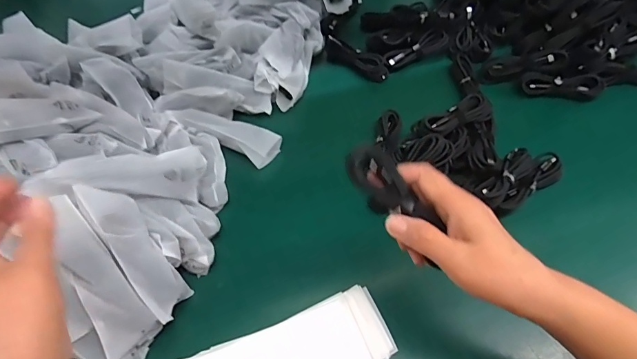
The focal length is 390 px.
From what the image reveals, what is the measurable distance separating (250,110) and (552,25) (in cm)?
46.1

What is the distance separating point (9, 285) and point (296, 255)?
1.073 feet

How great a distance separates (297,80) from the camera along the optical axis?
1.853ft

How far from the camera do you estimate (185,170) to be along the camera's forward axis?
1.378 ft

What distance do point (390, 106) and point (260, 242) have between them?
12.15 inches

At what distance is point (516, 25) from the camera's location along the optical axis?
0.62m

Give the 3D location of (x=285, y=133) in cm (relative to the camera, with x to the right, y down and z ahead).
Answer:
(-4.7, -6.5, 55.2)

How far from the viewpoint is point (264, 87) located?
0.54 m

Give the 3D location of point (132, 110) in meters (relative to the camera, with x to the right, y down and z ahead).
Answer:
(-0.241, -0.090, 0.509)

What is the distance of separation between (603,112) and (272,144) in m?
0.48

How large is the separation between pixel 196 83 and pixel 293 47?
6.06 inches

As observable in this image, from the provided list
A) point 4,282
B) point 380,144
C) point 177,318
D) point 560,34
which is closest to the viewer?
point 4,282

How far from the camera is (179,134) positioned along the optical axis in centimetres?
50.5

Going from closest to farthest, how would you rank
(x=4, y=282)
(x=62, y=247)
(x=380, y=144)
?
(x=4, y=282) < (x=62, y=247) < (x=380, y=144)

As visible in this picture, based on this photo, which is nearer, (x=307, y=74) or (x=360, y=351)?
(x=360, y=351)

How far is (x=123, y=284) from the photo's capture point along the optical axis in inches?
14.02

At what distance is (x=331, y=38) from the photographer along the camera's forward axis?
61.5 cm

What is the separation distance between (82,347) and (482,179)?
449 mm

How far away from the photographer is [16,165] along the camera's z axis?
40.3 centimetres

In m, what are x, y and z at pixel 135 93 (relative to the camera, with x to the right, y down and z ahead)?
(-0.243, -0.114, 0.519)

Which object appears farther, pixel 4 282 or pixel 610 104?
pixel 610 104

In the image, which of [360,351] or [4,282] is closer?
[4,282]

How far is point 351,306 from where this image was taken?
380 millimetres
